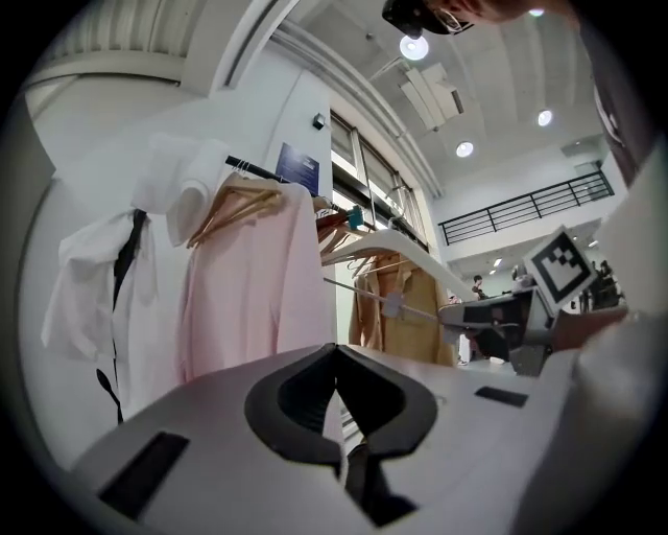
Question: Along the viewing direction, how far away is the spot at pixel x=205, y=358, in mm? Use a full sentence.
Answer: Looking through the camera, the spot at pixel x=205, y=358 is about 257 mm away.

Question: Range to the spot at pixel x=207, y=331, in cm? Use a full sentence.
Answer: The camera sees the spot at pixel x=207, y=331 at a depth of 26.7 cm.

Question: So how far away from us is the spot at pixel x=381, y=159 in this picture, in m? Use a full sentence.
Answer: The estimated depth of the spot at pixel x=381, y=159 from the camera is 3.459 m.

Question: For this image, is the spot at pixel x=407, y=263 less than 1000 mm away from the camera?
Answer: Yep

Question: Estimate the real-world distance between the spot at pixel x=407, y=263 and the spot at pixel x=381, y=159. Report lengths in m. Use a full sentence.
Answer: The distance from the spot at pixel x=407, y=263 to the spot at pixel x=381, y=159 is 3.969 m.

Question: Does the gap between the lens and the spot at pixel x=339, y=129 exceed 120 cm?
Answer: Yep

